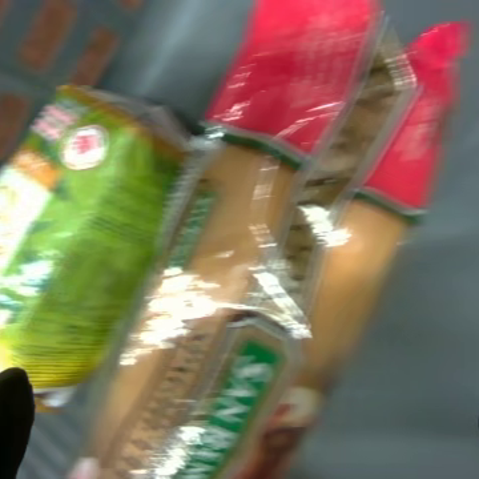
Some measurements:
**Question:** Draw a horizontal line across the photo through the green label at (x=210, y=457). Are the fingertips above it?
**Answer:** Yes.

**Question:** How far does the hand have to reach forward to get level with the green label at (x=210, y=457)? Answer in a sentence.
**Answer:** For the fingertips to be even with the green label at (x=210, y=457), the arm must advance 25 mm.

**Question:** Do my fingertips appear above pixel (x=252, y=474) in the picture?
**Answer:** Yes.

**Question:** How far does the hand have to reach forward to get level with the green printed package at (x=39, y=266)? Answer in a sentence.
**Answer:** For the fingertips to be even with the green printed package at (x=39, y=266), the arm must advance 53 mm.

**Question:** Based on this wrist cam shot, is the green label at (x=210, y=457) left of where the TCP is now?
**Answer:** Yes

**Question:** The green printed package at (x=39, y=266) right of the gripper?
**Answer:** No

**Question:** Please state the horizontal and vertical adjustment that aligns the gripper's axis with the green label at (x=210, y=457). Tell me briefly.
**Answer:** It's 12 mm to the left and 54 mm down.

